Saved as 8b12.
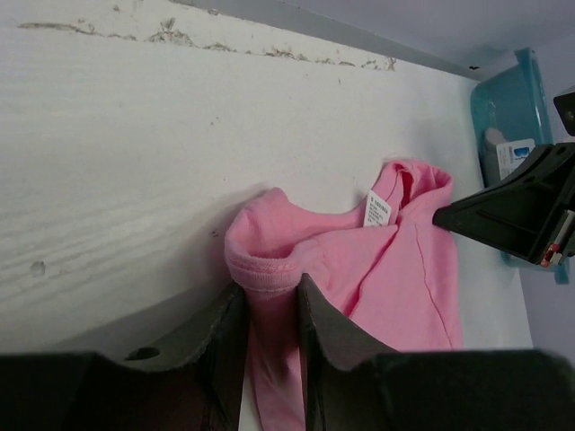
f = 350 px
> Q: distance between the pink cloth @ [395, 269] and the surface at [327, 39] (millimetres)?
164 mm.
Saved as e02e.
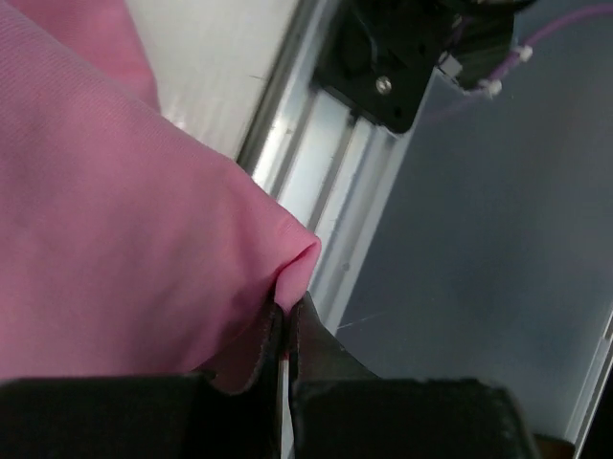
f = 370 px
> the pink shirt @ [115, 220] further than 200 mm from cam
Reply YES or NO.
NO.
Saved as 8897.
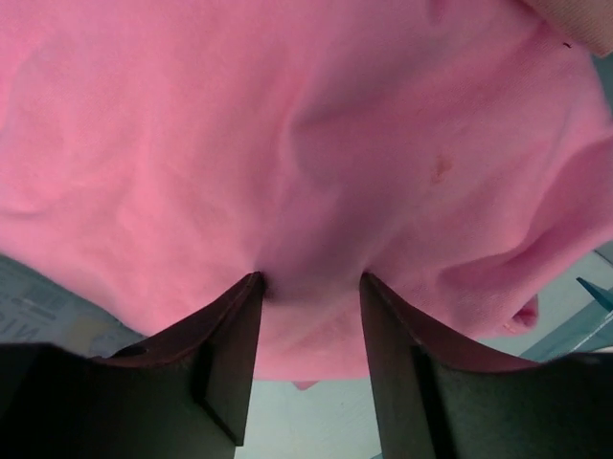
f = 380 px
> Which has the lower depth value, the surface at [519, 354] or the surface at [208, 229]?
The surface at [208, 229].
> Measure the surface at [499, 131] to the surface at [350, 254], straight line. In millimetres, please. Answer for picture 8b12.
432 mm.
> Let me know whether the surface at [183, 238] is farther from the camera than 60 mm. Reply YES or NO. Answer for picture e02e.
YES.
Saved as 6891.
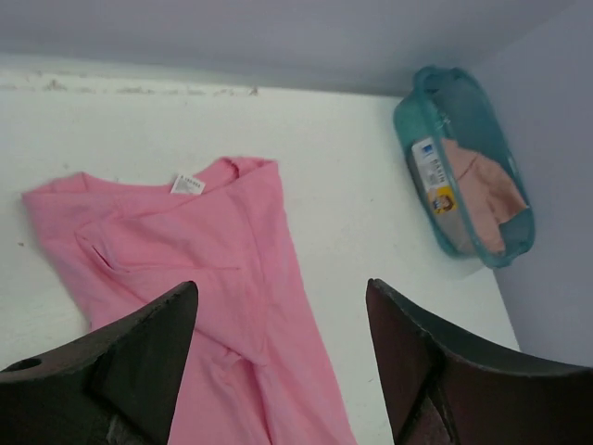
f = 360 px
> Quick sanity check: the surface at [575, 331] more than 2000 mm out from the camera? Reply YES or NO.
NO.
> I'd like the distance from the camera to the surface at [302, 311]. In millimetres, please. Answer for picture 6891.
439 mm.
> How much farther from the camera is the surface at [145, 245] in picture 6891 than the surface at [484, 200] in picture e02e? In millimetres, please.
64 mm.
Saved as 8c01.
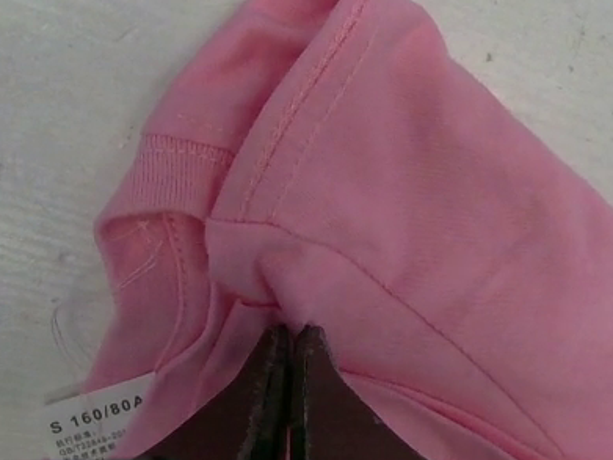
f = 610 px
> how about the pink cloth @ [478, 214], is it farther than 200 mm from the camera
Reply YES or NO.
NO.
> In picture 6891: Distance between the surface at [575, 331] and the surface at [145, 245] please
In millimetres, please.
778 mm.
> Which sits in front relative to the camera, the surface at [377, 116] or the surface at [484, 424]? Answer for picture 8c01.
The surface at [377, 116].
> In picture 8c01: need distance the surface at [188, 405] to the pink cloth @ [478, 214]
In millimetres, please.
87 mm.
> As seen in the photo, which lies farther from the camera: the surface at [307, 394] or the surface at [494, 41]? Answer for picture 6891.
The surface at [494, 41].
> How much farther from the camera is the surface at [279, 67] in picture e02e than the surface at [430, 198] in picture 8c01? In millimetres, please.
32 mm.
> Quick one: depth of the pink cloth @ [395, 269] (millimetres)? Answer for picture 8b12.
236 mm.
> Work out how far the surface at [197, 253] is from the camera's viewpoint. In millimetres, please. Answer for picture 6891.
383 mm.
